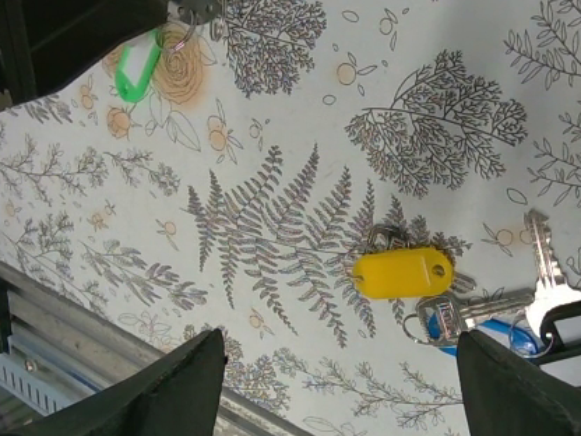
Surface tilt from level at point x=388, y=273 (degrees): 1
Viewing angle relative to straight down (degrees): 38
